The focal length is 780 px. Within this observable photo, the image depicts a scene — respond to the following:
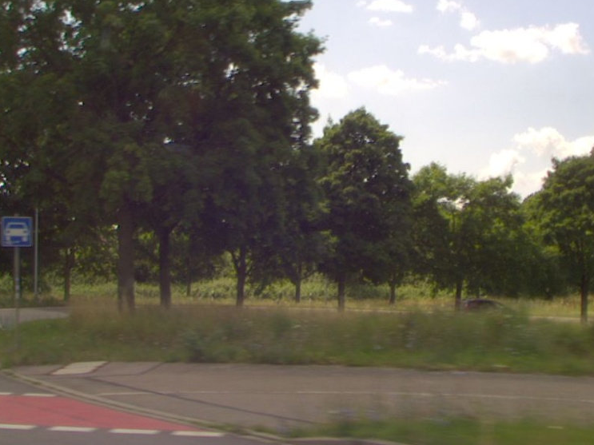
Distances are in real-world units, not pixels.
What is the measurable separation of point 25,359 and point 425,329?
7.99 m

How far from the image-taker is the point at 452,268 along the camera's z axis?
55453mm

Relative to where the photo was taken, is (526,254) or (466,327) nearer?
(466,327)

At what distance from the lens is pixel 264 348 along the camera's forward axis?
1411 cm

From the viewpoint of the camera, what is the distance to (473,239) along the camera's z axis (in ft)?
181

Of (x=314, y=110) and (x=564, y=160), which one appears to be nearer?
(x=314, y=110)

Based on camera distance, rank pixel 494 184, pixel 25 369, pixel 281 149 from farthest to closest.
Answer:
1. pixel 494 184
2. pixel 281 149
3. pixel 25 369

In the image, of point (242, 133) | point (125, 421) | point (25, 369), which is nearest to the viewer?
point (125, 421)

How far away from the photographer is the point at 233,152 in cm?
2486

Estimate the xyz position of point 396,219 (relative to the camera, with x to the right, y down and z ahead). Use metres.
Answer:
(6.51, -0.17, 51.90)

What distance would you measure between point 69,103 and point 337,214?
32.0 metres

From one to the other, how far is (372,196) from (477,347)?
37757 millimetres

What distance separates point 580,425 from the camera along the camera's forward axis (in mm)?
7299

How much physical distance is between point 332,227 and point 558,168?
22.4 metres

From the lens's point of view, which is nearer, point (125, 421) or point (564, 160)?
point (125, 421)

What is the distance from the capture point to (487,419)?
24.6 ft

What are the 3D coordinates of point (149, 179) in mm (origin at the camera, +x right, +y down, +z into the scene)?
(-4418, -1250, 23425)

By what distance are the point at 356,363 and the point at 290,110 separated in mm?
13868

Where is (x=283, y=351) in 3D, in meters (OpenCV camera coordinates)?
(-0.24, 2.19, 13.83)

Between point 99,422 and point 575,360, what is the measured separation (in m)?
7.26

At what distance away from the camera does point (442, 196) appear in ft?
185

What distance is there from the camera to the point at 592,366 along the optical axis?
451 inches

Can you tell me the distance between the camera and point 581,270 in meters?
59.3
